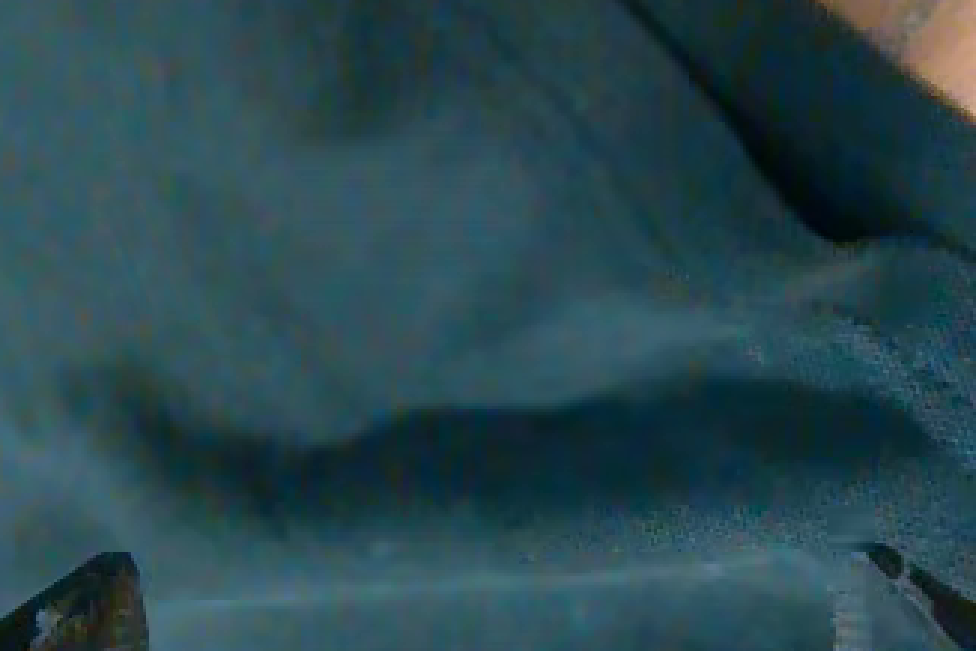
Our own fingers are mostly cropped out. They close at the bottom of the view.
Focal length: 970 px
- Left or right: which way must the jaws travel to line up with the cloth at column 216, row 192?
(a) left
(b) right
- a
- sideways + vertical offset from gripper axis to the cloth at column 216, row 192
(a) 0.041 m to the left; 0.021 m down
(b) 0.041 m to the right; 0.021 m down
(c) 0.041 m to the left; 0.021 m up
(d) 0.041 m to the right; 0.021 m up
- c
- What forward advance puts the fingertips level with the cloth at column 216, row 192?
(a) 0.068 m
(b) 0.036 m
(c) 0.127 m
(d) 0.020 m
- a
